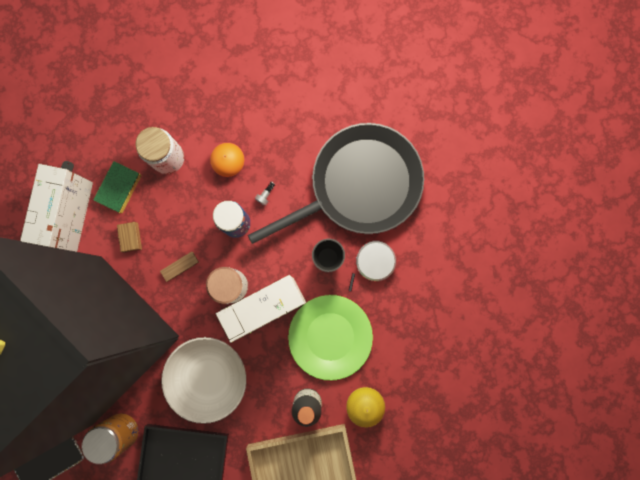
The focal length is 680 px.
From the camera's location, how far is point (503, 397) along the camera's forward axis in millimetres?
1468

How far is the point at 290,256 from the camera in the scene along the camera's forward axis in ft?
4.900

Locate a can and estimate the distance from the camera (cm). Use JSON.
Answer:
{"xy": [375, 261], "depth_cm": 145.8}

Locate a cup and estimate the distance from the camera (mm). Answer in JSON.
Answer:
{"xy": [328, 255], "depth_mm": 1490}

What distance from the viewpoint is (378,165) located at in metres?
1.507

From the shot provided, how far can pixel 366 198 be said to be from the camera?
59.07 inches

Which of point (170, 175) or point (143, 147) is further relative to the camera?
point (170, 175)

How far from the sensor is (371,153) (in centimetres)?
150.9

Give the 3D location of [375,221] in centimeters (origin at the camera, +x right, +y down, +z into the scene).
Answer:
(12.2, -4.1, 149.6)

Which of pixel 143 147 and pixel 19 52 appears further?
pixel 19 52

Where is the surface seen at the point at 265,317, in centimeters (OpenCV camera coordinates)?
(-10.2, 14.5, 127.4)

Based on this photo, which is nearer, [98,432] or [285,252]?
[98,432]

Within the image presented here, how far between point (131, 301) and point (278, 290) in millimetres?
319

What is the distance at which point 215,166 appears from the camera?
4.770 feet

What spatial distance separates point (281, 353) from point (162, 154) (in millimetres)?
490

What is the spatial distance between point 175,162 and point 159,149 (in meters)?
0.083

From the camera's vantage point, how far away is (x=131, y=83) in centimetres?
152.6

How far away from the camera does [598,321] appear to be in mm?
1482

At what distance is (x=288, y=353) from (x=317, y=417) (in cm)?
18.3
